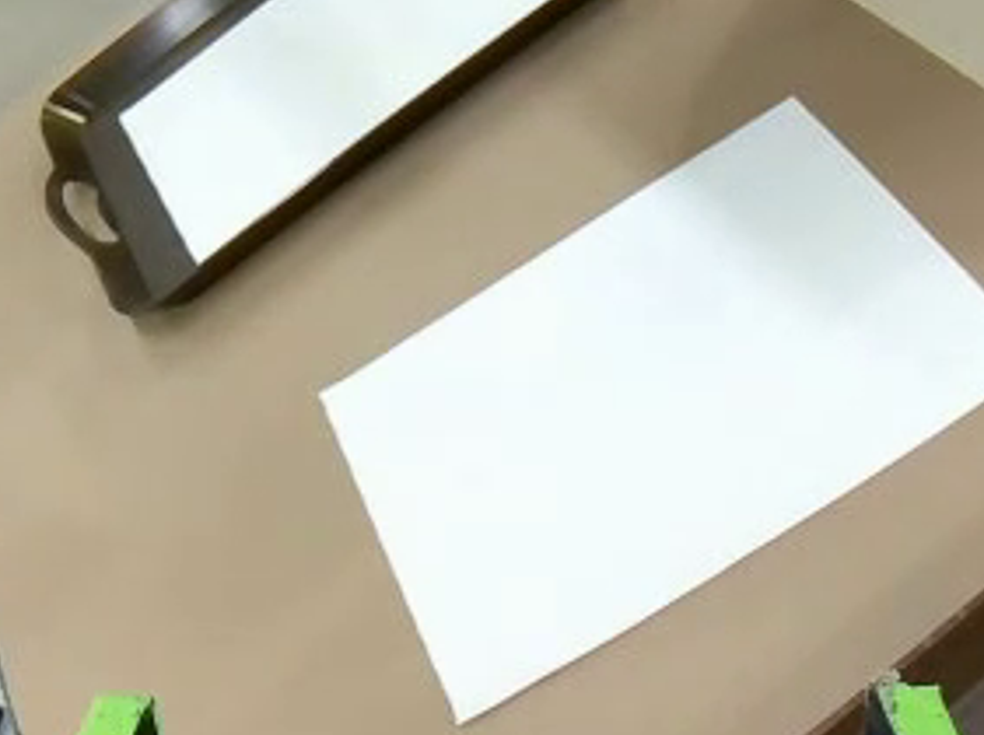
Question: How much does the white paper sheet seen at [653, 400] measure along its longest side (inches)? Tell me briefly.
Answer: It measures roughly 11.5 in.

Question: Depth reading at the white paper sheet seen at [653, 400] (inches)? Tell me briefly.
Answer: About 22.8 in.

